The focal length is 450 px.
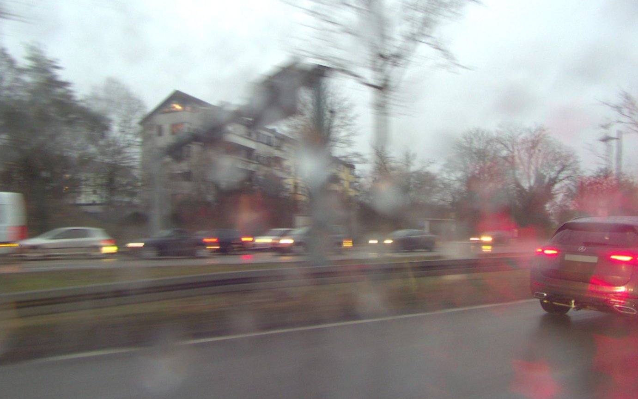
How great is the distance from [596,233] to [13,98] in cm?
3198

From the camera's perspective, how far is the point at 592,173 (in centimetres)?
2105

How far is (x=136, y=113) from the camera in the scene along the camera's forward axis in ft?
127

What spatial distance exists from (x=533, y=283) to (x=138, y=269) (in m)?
8.71

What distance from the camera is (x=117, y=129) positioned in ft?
130

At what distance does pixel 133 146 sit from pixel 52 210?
13.5 meters

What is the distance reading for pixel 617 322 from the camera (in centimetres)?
559

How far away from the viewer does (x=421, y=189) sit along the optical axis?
4947 cm

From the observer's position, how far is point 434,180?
5245 centimetres

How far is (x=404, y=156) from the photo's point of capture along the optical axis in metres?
48.9

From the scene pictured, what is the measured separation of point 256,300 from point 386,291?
2.42 meters

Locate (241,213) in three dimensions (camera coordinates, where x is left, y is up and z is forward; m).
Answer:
(7.54, -1.29, 43.59)

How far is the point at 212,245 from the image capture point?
20.6 metres

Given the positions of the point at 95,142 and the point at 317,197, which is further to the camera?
the point at 95,142

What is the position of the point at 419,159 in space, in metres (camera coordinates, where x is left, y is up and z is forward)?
(-10.40, 4.01, 48.53)

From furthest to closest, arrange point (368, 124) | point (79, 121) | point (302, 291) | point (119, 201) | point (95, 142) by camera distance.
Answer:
point (119, 201)
point (79, 121)
point (95, 142)
point (368, 124)
point (302, 291)

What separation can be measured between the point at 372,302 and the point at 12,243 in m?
14.9

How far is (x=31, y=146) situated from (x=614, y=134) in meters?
35.6

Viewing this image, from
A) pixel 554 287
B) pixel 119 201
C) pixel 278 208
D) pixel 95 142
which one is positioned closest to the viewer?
pixel 554 287

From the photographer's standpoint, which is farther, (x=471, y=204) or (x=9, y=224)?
(x=471, y=204)

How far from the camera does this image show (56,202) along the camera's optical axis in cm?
3279

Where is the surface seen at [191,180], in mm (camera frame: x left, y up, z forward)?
(15621, 2206, 54637)

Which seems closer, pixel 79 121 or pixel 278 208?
pixel 79 121
